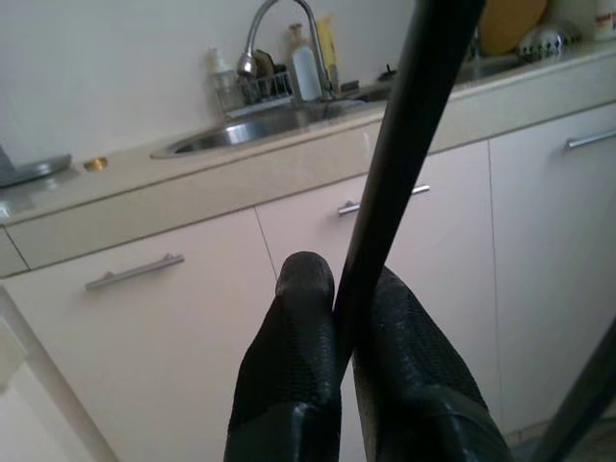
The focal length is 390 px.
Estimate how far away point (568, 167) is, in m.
0.653
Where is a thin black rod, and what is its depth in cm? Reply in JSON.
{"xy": [441, 29], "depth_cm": 5.1}
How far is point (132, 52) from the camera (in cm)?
92.5
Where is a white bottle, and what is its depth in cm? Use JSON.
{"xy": [302, 63], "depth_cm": 96.6}
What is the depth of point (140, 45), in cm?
92.4
